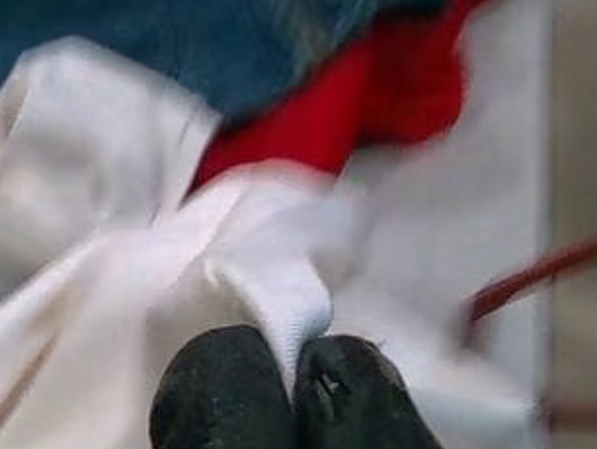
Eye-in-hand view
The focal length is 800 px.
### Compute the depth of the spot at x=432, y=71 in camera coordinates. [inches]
14.4

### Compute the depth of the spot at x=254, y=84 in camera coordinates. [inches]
13.8

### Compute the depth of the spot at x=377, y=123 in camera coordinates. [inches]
14.2

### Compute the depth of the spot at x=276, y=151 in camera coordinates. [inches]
13.1

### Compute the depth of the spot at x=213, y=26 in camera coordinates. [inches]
15.0

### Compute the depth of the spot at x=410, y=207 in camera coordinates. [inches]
13.3

